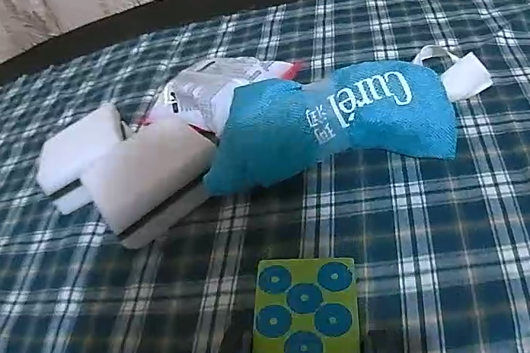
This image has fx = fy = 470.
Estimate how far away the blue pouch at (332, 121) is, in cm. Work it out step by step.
Actual size ≈ 9.3 cm
Edge pixels: (220, 140), (450, 103)
Size in the image = √((450 − 220)² + (140 − 103)²) = 233 px
Distance = focal length × actual size / size in the image = 470 × 9.3 / 233 = 18.8 cm
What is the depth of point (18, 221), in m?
0.244
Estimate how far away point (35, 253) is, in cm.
22.2
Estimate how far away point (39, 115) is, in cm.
32.8
